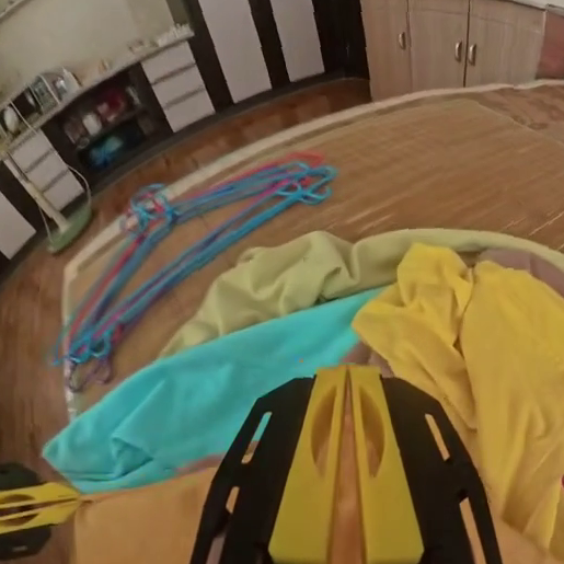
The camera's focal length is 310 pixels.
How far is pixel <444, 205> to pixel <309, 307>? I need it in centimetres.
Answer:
27 cm
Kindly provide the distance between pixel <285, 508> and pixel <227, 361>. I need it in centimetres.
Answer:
23 cm
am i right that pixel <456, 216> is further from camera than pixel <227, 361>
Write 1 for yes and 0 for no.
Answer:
1
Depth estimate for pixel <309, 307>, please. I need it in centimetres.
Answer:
30 cm
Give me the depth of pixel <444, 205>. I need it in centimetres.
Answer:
41 cm
